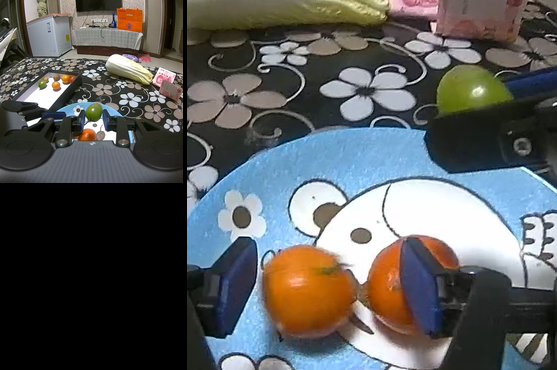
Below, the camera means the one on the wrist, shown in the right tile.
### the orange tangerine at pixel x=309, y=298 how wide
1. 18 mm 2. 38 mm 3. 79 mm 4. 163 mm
2.

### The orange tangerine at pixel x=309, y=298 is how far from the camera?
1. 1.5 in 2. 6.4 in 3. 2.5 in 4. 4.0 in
2.

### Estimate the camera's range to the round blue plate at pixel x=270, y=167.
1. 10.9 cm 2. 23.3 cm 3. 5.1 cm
2.

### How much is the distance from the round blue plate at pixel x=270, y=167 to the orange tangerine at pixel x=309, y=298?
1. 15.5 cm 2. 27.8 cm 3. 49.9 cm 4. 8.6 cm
4.

